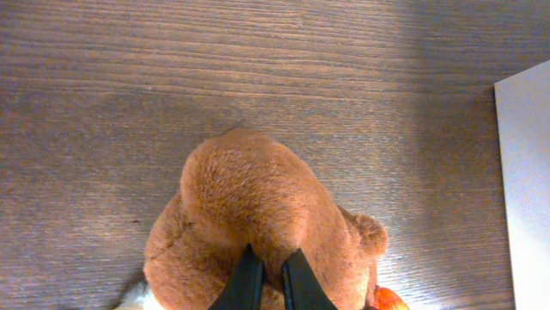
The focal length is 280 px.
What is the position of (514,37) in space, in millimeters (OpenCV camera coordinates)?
(182, -90, 211)

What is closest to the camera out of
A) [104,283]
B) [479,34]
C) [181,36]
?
[104,283]

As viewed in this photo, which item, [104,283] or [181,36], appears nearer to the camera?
[104,283]

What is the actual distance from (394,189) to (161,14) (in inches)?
7.51

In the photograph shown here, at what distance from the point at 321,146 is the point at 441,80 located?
10.3 cm

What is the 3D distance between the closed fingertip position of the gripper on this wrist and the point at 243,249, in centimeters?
1.4

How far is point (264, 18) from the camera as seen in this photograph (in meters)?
0.190

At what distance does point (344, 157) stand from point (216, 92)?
0.092 meters

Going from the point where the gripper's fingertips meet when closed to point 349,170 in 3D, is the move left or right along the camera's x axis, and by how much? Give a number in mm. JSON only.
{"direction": "right", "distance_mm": 48}

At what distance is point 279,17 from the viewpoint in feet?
0.627

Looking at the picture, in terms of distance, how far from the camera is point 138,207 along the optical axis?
0.533ft

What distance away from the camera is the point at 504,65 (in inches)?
8.11

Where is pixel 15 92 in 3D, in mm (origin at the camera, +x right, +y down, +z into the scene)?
(-155, -38, 164)

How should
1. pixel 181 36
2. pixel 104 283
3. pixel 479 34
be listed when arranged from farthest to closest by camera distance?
pixel 479 34 > pixel 181 36 > pixel 104 283

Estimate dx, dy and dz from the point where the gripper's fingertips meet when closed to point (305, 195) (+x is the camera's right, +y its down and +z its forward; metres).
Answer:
(0.011, -0.020, 0.003)

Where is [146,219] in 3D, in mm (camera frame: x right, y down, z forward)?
(-76, 37, 162)

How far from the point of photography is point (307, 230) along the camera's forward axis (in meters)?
0.094

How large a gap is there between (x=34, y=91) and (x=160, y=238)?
0.138m

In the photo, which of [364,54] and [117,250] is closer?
[117,250]

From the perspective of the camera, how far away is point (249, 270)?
0.071 meters

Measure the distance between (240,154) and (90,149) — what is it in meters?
0.116

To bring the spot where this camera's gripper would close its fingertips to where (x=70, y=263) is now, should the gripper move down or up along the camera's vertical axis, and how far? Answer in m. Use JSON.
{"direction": "down", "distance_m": 0.026}

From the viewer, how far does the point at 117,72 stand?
17.3 cm

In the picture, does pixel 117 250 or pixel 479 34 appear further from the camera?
pixel 479 34

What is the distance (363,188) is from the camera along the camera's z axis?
0.590ft

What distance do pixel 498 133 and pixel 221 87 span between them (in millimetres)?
191

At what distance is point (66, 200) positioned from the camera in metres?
0.159
